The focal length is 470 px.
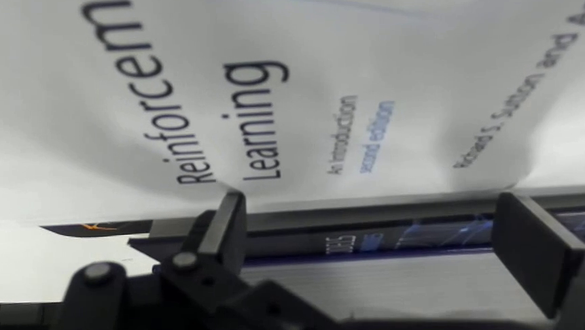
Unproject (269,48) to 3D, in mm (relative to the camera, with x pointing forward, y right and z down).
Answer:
(81, -4, -21)

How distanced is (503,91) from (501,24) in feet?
0.077

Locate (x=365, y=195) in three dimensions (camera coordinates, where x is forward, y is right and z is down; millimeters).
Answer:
(156, 24, 10)

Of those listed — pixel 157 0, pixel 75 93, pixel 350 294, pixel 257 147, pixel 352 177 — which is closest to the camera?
pixel 157 0

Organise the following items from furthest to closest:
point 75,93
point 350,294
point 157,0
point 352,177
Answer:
1. point 350,294
2. point 352,177
3. point 75,93
4. point 157,0

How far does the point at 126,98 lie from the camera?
3.67 inches

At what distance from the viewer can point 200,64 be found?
0.085m

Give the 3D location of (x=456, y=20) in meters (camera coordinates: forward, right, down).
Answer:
(0.077, 0.027, -0.024)

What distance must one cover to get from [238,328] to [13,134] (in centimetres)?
6.8

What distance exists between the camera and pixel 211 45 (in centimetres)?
7.9

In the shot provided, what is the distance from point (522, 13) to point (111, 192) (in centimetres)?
12.0

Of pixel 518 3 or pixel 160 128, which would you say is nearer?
pixel 518 3

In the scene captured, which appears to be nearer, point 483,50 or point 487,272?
point 483,50

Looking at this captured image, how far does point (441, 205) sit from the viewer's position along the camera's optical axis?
16.5 centimetres

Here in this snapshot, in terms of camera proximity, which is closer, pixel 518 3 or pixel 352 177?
pixel 518 3

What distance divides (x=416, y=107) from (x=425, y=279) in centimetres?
11.0

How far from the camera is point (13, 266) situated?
18.09 inches

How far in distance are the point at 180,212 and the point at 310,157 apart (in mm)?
63

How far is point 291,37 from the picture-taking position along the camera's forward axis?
79 millimetres

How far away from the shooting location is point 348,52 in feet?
0.274

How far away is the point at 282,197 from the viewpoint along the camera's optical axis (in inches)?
6.16

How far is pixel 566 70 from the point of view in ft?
0.307
